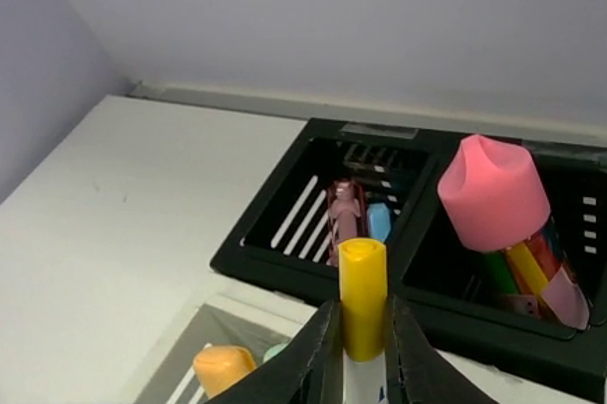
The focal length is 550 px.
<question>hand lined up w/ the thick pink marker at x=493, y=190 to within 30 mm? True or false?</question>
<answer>False</answer>
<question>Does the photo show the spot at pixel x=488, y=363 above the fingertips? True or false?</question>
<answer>False</answer>
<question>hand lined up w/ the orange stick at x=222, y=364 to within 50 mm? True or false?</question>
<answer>False</answer>
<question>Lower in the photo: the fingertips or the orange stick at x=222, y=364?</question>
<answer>The orange stick at x=222, y=364</answer>
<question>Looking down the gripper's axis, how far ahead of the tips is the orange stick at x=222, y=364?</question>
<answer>Approximately 0.8 in</answer>
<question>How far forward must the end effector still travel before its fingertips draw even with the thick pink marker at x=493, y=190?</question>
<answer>Approximately 2.9 in</answer>
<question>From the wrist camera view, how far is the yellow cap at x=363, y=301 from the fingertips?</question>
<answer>Approximately 0.6 in</answer>
